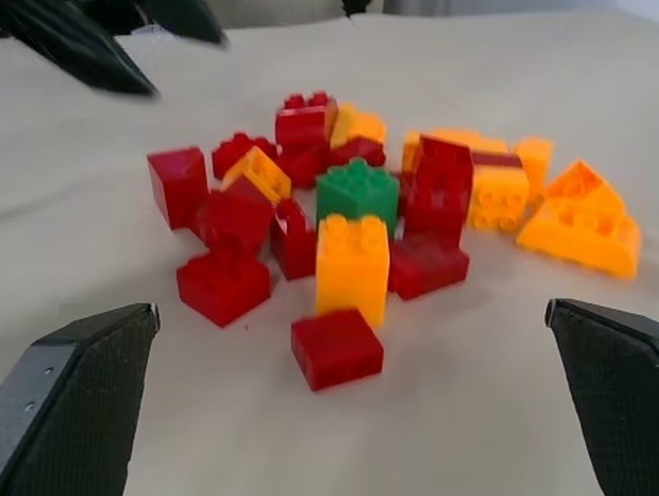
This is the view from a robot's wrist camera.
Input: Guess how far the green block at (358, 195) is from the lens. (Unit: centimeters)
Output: 28.9 cm
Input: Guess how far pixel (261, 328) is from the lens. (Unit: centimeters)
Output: 26.4 cm
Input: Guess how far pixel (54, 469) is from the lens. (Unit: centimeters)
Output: 6.2 cm
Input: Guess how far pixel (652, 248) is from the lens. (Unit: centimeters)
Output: 31.3 cm
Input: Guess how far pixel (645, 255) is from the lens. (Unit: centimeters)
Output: 30.8 cm
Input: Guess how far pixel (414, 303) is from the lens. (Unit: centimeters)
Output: 27.9 cm
